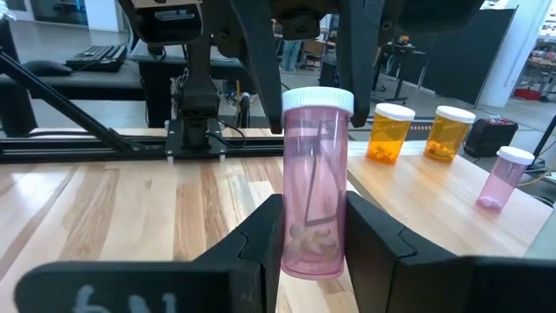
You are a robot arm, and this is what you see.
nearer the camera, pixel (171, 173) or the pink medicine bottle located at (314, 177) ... the pink medicine bottle located at (314, 177)
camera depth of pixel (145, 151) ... 57 centimetres
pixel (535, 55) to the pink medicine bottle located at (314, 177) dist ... 609 centimetres
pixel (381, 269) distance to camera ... 7 centimetres
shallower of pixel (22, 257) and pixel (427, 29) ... pixel (427, 29)
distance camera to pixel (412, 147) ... 41 centimetres
